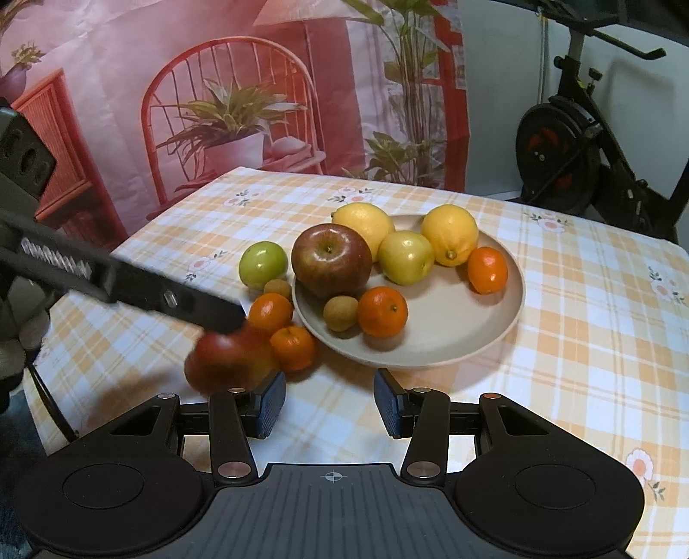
(1) If the exercise bike at (573,159) and the dark red apple at (332,260) traded places, would the dark red apple at (332,260) then be on the right or left of the exercise bike at (573,159) in the photo?
Solution: right
(2) If you listed the objects in the order a Hebrew reader scans a line, which comes last, the exercise bike at (573,159) or the green apple at (264,265)?
Solution: the green apple
